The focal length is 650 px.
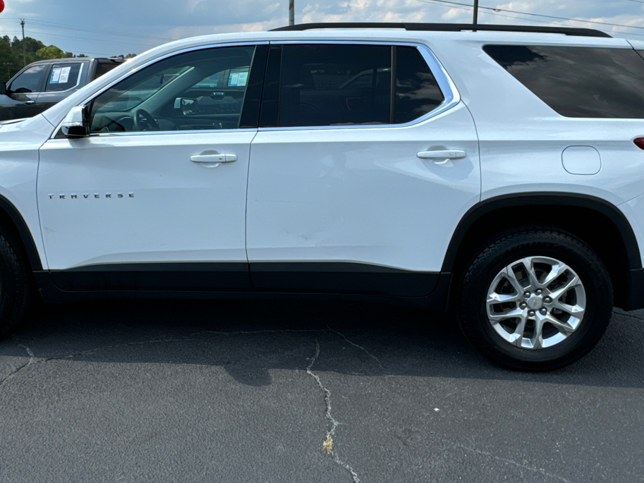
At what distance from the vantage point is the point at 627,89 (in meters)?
3.50

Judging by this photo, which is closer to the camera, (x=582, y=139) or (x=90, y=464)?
(x=90, y=464)

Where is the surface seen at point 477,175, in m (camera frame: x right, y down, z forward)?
(0.80, -0.35, 3.37)

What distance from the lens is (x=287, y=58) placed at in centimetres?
352

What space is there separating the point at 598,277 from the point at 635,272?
0.68 feet

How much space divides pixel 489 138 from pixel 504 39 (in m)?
0.60

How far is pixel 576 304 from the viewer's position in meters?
3.56

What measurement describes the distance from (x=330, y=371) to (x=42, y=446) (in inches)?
58.1

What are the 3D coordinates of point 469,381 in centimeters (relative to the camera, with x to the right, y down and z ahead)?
(77, 73, 354)

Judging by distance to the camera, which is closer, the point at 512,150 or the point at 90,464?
the point at 90,464

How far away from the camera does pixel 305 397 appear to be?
3.33m

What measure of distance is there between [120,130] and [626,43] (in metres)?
2.88

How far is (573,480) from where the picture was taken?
8.93 ft

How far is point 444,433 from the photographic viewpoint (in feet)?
9.97

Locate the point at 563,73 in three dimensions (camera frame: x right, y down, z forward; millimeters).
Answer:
(1305, -912, 3486)

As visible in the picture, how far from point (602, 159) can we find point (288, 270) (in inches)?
68.0

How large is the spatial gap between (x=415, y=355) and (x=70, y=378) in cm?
191

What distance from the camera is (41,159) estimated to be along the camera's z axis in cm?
351

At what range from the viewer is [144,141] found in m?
3.47

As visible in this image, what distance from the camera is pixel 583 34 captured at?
3.65 m
